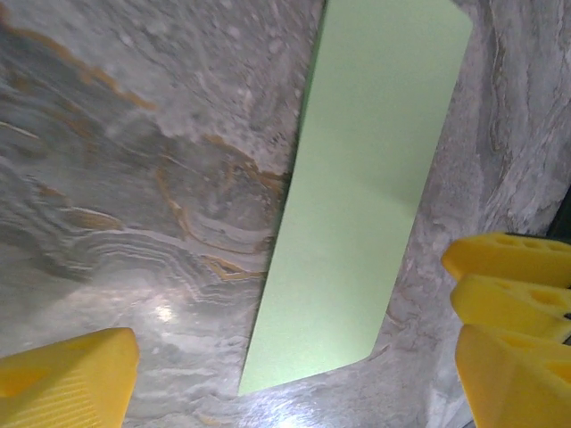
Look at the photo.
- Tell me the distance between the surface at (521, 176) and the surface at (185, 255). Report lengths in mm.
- Best guess: 313 millimeters.
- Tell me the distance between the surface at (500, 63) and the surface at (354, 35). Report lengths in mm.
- Best guess: 134 millimeters.
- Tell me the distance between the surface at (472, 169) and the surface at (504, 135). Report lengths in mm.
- Best guess: 44 millimeters.
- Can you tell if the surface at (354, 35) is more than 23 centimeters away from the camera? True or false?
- false
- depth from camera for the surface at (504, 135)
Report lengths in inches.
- 10.1 inches from the camera.
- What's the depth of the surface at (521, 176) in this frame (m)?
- The camera is 0.311 meters from the surface at (521, 176).
